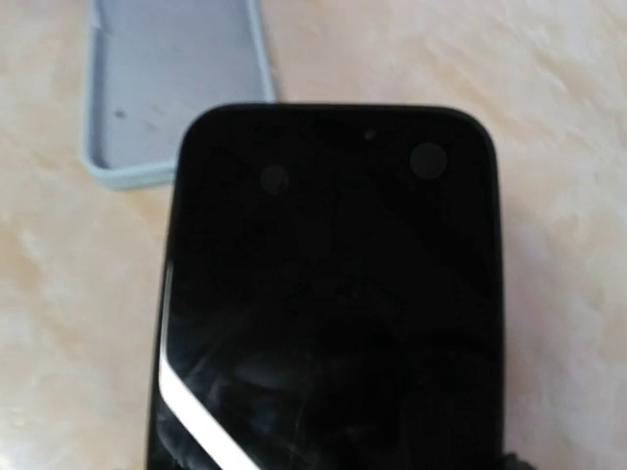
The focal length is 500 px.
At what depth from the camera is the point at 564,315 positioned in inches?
6.64

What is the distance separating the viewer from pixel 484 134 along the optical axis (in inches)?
4.12

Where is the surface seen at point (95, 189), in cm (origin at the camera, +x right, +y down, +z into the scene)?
(-8.1, -1.7, 18.1)

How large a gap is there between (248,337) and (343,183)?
0.037 metres

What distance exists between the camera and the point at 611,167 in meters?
0.199

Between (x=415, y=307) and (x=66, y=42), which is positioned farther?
(x=66, y=42)

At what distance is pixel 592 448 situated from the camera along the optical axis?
0.148 metres

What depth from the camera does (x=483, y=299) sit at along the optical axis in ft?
0.319

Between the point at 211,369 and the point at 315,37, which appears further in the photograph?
the point at 315,37

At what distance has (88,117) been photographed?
0.192 m

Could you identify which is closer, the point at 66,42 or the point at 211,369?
the point at 211,369

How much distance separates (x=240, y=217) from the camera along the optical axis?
0.105 m

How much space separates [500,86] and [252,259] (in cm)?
16.6

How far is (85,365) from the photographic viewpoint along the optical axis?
0.153 meters

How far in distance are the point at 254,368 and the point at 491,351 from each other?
0.047 meters

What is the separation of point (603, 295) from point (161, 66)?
0.672 feet

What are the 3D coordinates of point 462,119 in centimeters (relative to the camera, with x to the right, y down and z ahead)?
(3.4, -2.5, 10.6)

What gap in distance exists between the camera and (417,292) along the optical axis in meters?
0.099

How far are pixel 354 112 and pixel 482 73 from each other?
0.137 meters

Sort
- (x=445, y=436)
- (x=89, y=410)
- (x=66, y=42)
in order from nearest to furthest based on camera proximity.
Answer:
(x=445, y=436) < (x=89, y=410) < (x=66, y=42)

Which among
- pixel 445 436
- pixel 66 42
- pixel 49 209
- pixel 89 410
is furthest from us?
pixel 66 42

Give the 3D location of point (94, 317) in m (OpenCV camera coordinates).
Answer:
(-0.072, 0.028, 0.160)

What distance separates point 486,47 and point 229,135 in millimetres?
169
